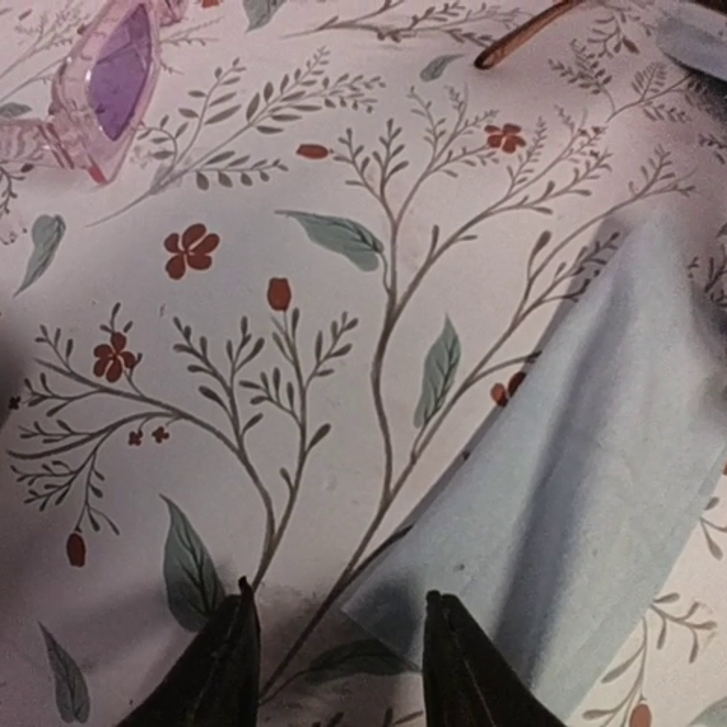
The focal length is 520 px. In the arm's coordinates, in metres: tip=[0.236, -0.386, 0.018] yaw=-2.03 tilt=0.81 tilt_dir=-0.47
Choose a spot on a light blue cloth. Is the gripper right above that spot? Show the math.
Light blue cloth: at (558, 530)
Going straight down, the gripper lands at: (340, 609)
Gap right in the picture ≈ 0.052 m
Gap up in the picture ≈ 0.016 m
Picture right, in the arm's axes = (cos(yaw), sin(yaw)) = (cos(-2.03), sin(-2.03)) = (-0.443, -0.896)
Picture up, in the arm's axes = (-sin(yaw), cos(yaw)) = (0.896, -0.443)
Move = gap right × picture right + gap up × picture up = 0.052 × (-0.443, -0.896) + 0.016 × (0.896, -0.443) = (-0.009, -0.054) m
New position = tip + move = (0.236, -0.386) + (-0.009, -0.054) = (0.227, -0.440) m
Length of the move = √((-0.009)² + (-0.054)²) = 0.055 m
Lined up (within 0.02 m)? 0.055 ≥ 0.02, so no
